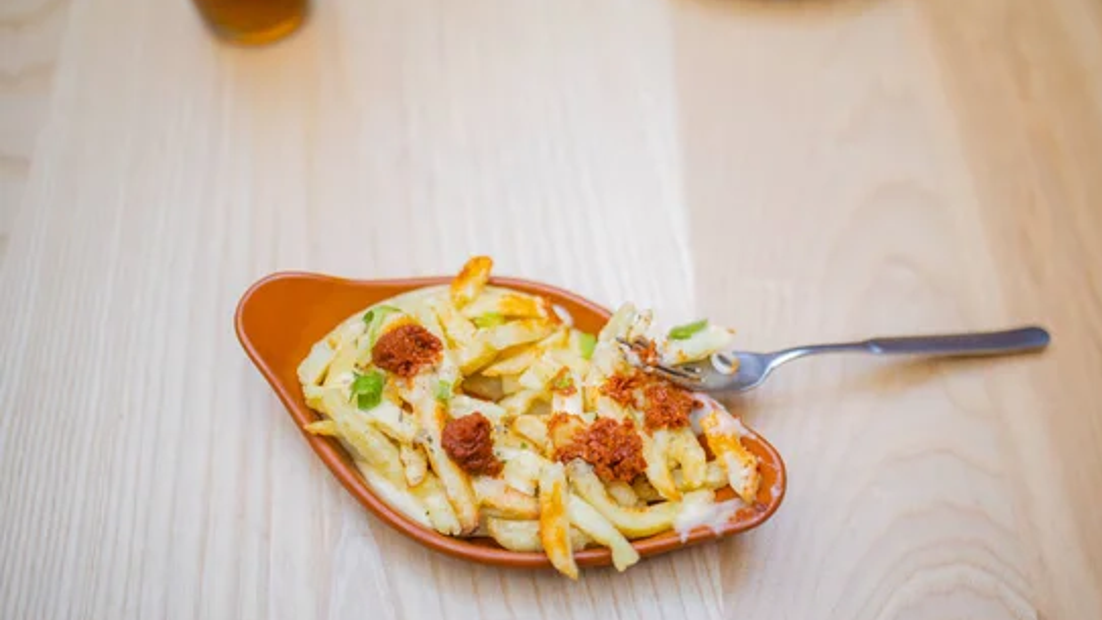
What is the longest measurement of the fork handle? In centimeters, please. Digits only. 8.9
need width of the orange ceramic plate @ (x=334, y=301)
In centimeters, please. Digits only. 10.9
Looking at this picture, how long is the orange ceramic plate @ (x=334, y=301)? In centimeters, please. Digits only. 23.4
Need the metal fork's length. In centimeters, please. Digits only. 17.8
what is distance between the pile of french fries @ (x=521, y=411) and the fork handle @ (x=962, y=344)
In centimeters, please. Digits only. 21.6
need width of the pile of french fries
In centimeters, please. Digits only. 9.6
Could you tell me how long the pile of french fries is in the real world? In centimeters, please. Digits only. 19.0
